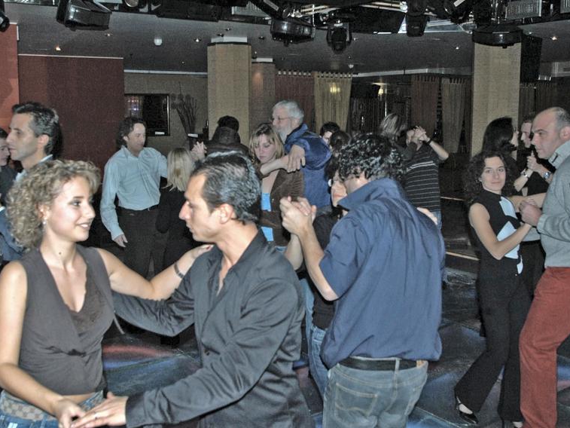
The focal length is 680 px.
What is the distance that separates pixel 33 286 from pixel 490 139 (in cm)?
346

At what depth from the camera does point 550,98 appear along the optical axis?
1770cm

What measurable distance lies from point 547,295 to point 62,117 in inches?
428

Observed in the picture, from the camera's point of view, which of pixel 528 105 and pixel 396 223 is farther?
pixel 528 105

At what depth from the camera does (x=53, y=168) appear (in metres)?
1.99

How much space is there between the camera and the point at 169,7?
6723 mm

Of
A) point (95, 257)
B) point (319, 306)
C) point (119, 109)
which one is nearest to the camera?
point (95, 257)

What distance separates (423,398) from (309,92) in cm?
1353

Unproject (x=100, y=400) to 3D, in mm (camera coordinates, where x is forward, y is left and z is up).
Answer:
(2034, 556, -561)

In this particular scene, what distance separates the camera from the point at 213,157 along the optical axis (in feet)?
6.14

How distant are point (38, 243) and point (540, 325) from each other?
2300 mm

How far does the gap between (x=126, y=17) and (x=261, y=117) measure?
6121mm

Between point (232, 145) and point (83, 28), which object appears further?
point (83, 28)

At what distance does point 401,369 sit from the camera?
7.40 feet

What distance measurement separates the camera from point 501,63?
9.46m

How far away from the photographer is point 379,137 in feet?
7.92

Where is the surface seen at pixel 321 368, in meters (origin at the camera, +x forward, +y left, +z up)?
(2.92, -0.16, -0.67)

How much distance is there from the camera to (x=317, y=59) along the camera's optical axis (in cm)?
1402

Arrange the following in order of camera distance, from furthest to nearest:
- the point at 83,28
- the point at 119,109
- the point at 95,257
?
the point at 119,109 → the point at 83,28 → the point at 95,257

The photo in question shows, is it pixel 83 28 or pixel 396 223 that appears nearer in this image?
pixel 396 223

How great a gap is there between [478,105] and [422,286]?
25.7 ft

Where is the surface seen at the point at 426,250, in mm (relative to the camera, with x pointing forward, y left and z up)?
(2302, -481, -124)

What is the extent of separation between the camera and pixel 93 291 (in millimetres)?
2008
